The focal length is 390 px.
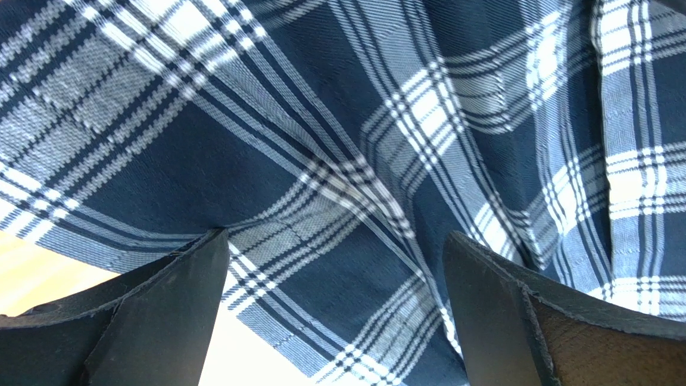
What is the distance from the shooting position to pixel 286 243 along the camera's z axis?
6.68 inches

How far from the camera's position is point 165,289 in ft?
0.307

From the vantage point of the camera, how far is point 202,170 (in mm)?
148

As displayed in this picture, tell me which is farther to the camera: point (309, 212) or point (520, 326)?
point (309, 212)

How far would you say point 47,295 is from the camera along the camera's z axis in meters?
0.198

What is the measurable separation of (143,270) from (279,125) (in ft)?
0.250

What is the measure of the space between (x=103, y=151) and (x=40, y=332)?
0.093m

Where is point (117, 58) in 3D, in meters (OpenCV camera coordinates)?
(-0.073, -0.044, 0.123)

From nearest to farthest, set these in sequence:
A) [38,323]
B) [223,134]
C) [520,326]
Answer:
[38,323]
[520,326]
[223,134]

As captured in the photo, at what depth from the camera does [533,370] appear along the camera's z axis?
8.1 cm

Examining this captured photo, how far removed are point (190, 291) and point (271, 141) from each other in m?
0.067

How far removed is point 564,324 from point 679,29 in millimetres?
179

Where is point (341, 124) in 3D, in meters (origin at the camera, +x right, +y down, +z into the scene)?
(-0.001, -0.028, 0.160)

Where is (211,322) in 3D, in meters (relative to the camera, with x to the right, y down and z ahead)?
(-0.044, 0.043, 0.128)

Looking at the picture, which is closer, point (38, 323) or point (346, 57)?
point (38, 323)

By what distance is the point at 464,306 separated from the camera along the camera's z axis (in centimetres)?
12.2

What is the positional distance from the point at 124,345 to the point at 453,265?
102 millimetres

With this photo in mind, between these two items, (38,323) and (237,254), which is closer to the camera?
(38,323)

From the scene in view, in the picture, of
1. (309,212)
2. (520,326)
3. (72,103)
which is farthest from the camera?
(309,212)

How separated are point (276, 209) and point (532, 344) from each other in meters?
0.109

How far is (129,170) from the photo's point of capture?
0.138 m

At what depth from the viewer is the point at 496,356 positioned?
0.099 m

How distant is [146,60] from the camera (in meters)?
0.127
